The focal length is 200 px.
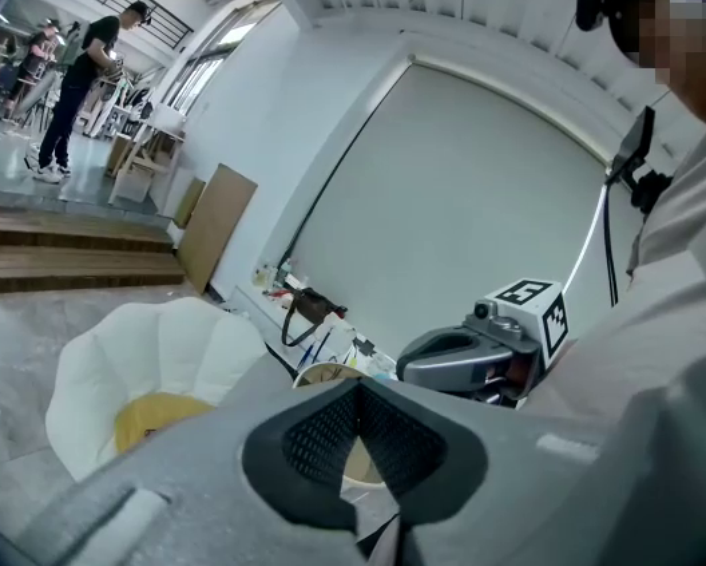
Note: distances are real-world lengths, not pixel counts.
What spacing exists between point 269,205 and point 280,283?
1.868ft

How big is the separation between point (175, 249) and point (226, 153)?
41.92 inches

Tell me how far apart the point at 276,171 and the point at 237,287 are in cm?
90.9

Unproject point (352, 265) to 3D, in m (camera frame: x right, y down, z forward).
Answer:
(-0.005, -0.119, 1.377)

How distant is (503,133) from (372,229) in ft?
3.850

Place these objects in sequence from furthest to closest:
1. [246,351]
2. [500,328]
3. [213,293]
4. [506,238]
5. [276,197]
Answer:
[213,293]
[276,197]
[506,238]
[246,351]
[500,328]

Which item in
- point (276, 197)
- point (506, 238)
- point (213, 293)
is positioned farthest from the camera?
point (213, 293)

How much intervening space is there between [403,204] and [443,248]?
391mm

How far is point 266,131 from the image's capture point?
1.376 metres

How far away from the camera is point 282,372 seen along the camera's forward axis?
0.805 m

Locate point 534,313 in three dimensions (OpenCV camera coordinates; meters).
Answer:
(0.169, 0.030, 0.148)

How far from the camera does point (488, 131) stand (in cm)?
102.5

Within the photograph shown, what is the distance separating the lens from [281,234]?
1.432m

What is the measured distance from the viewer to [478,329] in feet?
0.671

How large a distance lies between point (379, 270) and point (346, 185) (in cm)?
67.9

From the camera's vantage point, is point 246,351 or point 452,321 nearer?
point 246,351

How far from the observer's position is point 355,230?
53.97 inches

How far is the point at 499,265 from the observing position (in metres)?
1.042

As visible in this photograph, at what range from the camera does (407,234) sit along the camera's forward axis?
4.078 ft

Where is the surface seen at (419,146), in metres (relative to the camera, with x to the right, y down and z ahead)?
(0.453, -0.953, 1.202)

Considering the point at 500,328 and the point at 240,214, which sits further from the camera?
the point at 240,214

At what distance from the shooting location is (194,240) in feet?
5.202

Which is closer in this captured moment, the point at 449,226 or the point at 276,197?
the point at 449,226
